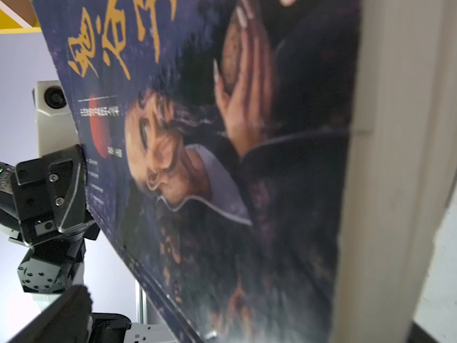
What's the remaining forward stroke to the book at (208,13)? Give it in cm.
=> 1.5 cm
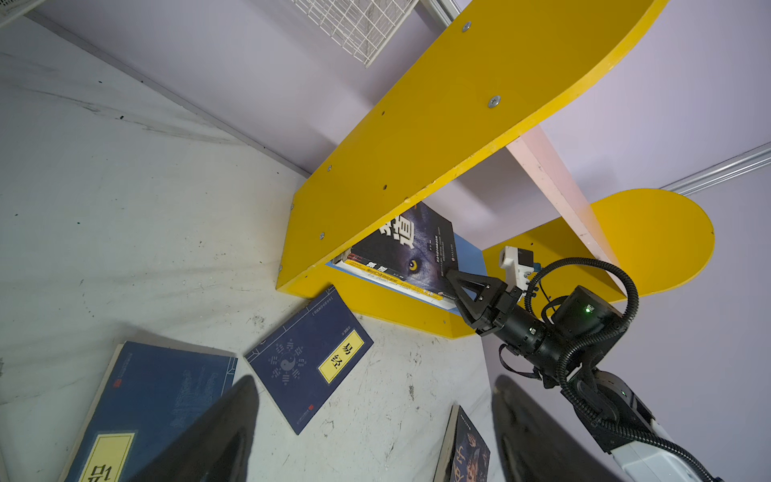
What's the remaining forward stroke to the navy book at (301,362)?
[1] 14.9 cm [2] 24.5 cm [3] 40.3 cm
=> 2
